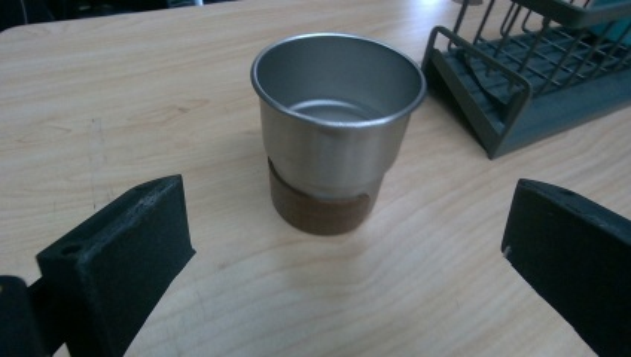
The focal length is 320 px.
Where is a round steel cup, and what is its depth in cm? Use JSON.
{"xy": [337, 127], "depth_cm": 12.1}
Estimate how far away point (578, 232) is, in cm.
6.6
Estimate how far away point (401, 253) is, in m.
0.182
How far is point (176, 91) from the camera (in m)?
0.274
